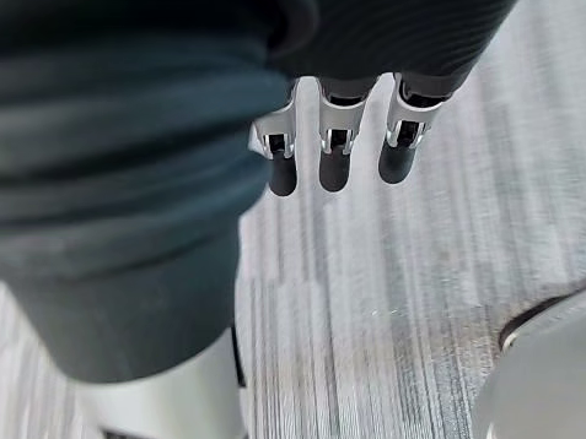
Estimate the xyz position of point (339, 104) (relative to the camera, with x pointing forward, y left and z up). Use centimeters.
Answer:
(15.1, -1.9, 4.7)

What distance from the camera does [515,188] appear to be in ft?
1.714

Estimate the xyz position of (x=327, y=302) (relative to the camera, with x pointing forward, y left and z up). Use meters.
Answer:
(0.620, -0.058, -0.139)

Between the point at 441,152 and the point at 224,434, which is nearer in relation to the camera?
the point at 224,434

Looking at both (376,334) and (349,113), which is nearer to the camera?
(349,113)

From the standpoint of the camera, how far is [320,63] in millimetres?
83

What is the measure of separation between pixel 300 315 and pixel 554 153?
45.8 centimetres

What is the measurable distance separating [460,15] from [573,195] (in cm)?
54.8

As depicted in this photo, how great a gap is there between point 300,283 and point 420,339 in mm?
214

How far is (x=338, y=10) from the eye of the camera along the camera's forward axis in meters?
0.066

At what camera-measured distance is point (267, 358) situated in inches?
25.94

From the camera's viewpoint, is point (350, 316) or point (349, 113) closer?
point (349, 113)

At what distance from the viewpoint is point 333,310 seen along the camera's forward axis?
24.15 inches

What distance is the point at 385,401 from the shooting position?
1.828 feet

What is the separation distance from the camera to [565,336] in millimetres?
138

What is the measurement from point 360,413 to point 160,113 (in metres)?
0.621

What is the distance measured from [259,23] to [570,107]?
2.012 ft

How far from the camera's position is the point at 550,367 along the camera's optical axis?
0.133 meters

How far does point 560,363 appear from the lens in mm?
131

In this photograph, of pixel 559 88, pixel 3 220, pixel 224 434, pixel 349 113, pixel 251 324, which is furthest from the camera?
pixel 251 324

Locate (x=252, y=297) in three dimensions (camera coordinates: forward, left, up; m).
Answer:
(0.690, 0.074, -0.144)

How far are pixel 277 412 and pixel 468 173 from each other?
503mm

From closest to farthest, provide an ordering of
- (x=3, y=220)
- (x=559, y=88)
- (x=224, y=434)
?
(x=3, y=220)
(x=224, y=434)
(x=559, y=88)
